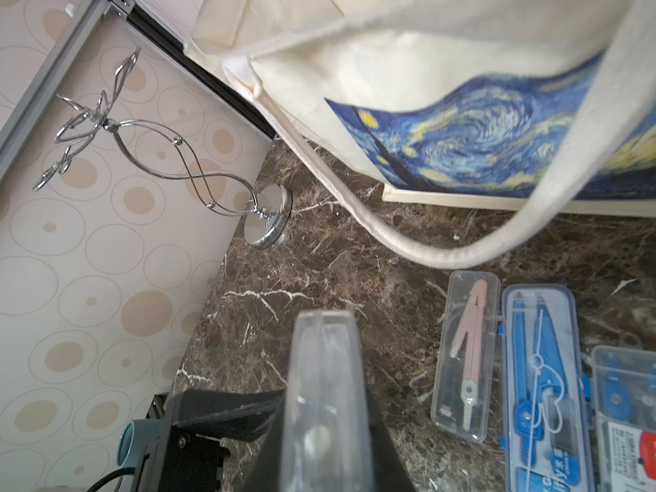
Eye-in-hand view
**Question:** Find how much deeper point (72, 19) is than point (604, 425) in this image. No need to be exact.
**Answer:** Approximately 32 centimeters.

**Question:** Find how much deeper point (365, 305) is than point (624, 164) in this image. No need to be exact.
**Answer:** Approximately 21 centimeters.

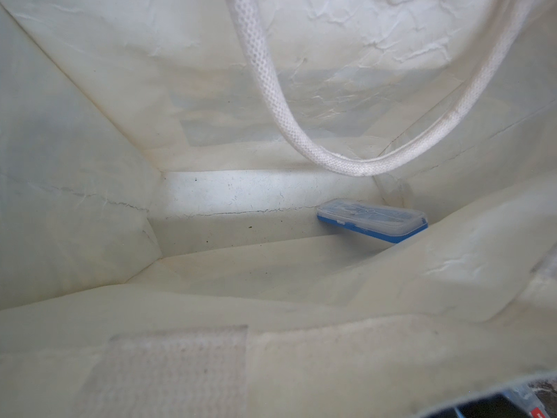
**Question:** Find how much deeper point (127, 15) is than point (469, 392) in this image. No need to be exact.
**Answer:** Approximately 5 centimeters.

